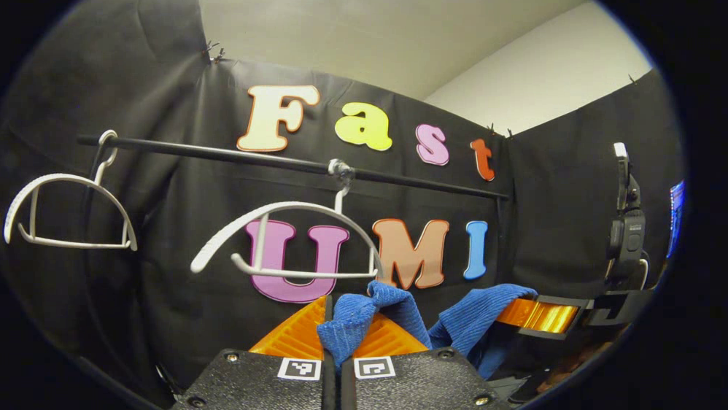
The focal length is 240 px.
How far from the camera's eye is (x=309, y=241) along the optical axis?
0.661 m

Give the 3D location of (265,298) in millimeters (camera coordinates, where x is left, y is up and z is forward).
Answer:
(271, -311, 580)

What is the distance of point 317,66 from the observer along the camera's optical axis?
1622 mm

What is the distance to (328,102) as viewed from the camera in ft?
2.587

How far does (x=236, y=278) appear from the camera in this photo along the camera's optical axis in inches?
21.93

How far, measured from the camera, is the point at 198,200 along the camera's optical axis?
1.778ft

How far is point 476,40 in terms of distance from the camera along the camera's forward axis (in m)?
1.312

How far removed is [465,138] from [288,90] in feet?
2.879

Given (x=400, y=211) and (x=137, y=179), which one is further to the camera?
(x=400, y=211)

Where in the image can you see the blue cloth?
(351, 318)

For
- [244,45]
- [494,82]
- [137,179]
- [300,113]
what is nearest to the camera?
[137,179]

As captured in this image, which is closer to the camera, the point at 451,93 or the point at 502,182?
the point at 502,182

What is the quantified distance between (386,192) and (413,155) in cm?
23.5

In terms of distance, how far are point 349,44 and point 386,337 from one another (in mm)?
1991

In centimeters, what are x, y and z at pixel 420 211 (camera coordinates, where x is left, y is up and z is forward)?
(-20.4, -2.7, 82.3)

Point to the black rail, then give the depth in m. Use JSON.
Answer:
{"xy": [278, 160], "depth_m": 0.284}

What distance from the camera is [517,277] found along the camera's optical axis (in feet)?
3.169

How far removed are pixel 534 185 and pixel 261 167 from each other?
4.158 ft

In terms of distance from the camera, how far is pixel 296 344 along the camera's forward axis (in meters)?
0.084
